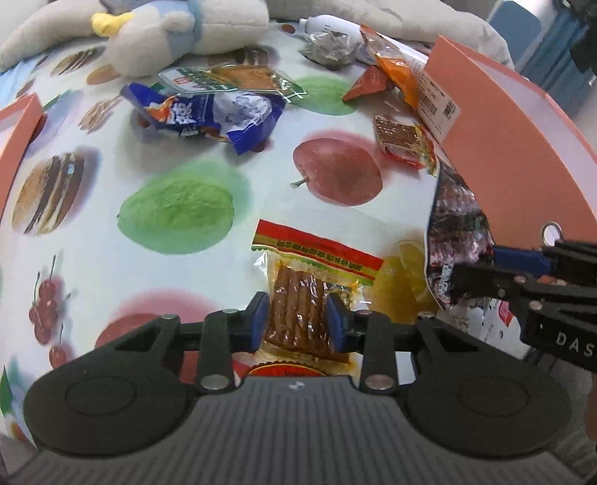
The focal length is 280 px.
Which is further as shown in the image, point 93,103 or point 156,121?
point 93,103

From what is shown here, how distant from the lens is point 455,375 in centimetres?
5.6

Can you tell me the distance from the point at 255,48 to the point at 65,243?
0.364 meters

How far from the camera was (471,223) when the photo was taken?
15.7cm

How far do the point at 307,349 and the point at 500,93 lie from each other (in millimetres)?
293

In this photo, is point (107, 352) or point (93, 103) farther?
point (93, 103)

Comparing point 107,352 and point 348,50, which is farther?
point 348,50

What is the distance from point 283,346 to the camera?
0.147m

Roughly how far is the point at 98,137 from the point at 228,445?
299 millimetres

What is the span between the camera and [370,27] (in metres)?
0.439

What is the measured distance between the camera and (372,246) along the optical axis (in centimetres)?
21.7

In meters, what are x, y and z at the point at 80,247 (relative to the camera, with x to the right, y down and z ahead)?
(-0.167, 0.010, 0.166)

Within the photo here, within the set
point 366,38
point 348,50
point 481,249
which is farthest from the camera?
point 348,50

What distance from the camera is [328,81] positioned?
1.099 feet

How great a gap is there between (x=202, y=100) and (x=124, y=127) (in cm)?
9.8

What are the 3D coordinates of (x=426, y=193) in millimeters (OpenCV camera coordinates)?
(131, -41, 262)

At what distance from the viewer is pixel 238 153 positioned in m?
0.222

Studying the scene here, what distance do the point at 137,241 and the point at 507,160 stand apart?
33.9 cm

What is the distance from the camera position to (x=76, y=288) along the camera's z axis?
0.496 ft

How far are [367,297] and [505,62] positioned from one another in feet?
3.424

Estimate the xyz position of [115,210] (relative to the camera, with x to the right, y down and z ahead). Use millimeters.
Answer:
(-146, -19, 188)

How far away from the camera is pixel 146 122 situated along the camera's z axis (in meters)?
0.241

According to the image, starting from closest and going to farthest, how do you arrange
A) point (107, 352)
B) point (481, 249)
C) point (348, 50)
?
point (107, 352) < point (481, 249) < point (348, 50)
